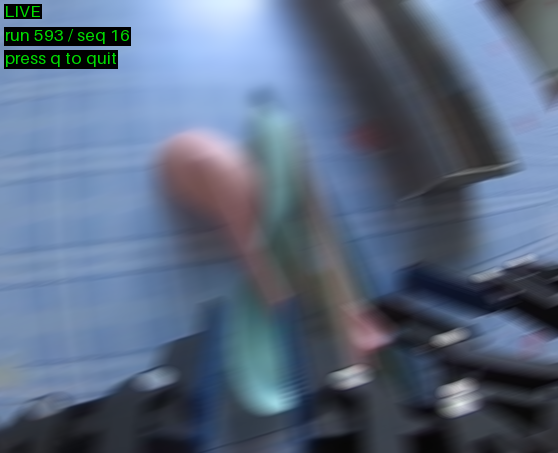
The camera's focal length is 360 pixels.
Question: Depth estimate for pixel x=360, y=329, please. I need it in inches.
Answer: 6.8

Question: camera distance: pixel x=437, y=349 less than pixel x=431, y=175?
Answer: yes

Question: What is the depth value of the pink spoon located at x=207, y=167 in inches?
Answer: 6.0

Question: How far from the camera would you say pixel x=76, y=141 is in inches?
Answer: 6.2

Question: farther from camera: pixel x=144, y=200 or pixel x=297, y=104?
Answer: pixel x=297, y=104

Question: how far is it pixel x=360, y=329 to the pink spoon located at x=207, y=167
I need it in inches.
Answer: 4.2

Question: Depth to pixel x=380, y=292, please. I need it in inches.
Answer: 7.8

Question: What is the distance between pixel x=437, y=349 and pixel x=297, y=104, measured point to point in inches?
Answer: 6.5

